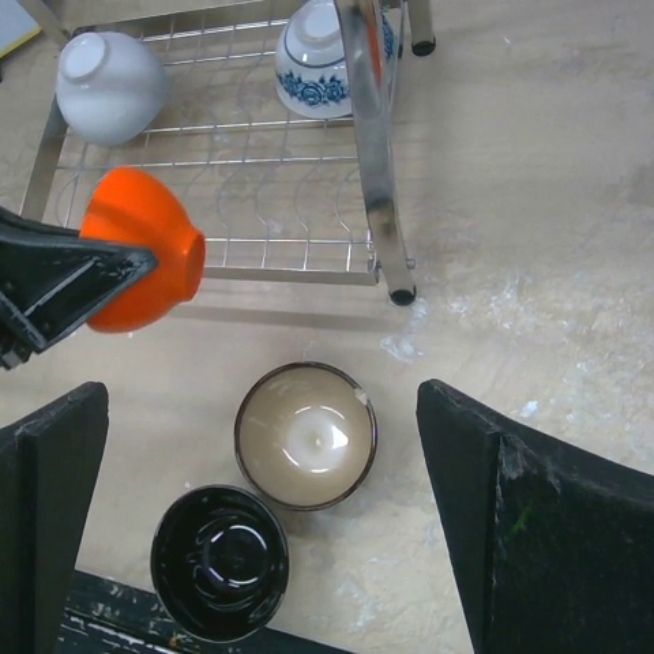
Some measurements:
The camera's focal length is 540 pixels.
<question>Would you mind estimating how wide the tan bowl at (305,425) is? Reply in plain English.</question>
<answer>The real-world width of the tan bowl at (305,425) is close to 0.110 m.</answer>
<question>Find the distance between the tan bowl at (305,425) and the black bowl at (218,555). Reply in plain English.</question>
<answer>The tan bowl at (305,425) and the black bowl at (218,555) are 0.129 m apart.</answer>
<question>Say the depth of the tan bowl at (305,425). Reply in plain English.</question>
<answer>The tan bowl at (305,425) is at a depth of 0.456 m.</answer>
